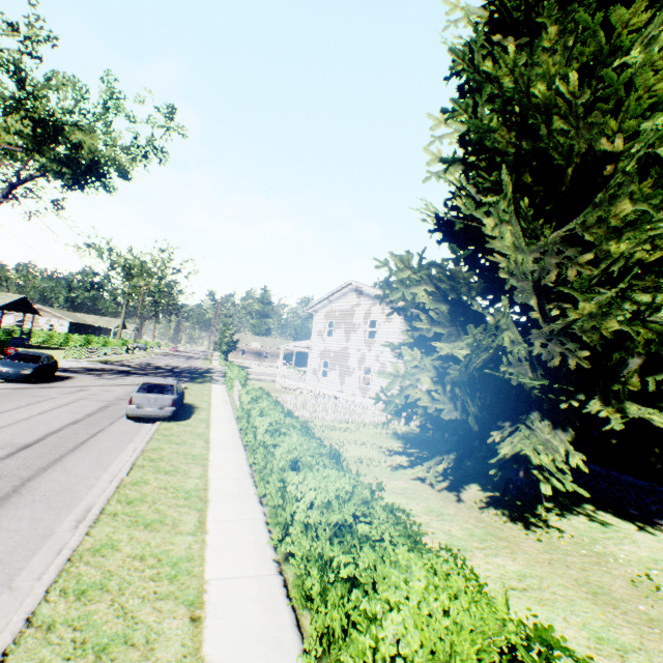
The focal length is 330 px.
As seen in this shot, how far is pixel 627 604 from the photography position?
5754 mm

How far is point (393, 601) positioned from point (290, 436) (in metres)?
4.36

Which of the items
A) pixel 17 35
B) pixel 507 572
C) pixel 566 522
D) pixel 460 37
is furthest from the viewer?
pixel 17 35

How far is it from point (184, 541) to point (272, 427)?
2794mm

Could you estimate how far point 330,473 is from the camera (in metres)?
5.46

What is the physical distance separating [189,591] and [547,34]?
16.9 meters

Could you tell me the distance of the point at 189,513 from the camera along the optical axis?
22.0ft

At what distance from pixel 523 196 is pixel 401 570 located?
10.5 metres

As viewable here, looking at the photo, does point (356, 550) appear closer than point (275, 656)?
Yes

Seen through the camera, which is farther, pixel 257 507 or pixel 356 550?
pixel 257 507

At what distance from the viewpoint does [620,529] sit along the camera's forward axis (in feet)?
29.4

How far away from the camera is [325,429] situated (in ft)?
54.5

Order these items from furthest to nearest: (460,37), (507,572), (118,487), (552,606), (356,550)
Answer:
(460,37), (118,487), (507,572), (552,606), (356,550)

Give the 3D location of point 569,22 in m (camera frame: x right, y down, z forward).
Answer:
(6.79, -8.83, 9.47)

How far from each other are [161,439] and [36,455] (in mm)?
3215

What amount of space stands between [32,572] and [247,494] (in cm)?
393

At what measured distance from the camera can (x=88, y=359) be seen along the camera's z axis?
3659cm

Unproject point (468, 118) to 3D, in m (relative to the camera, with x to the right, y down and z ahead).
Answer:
(4.32, -6.69, 10.42)

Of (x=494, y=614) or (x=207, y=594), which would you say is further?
(x=207, y=594)

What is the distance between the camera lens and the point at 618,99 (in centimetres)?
839

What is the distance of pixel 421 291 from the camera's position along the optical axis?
380 inches

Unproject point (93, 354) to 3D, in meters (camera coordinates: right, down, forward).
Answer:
(-30.19, 2.96, 42.09)

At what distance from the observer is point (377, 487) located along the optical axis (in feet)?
16.2
